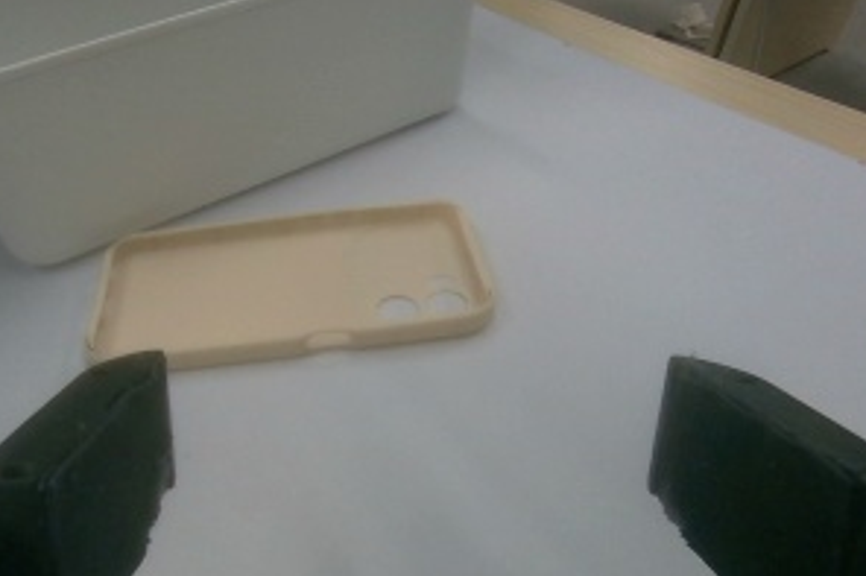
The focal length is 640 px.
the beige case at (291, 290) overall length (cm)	17.1
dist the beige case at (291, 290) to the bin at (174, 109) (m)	0.096
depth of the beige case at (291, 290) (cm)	28.1
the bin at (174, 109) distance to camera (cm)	28.0
